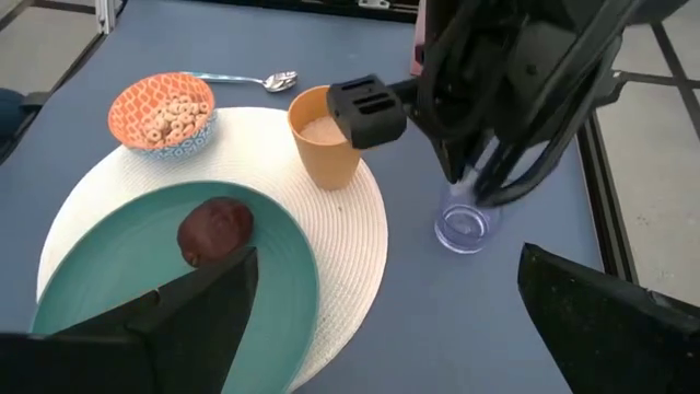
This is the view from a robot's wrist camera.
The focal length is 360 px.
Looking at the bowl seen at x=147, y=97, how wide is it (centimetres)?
approx. 12 centimetres

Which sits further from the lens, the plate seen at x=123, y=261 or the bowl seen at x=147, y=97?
the bowl

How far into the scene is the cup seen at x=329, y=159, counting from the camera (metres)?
approx. 0.35 metres

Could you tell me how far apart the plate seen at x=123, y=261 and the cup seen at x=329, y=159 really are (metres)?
approx. 0.24 metres

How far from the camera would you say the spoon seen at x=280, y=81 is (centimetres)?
approx. 51 centimetres

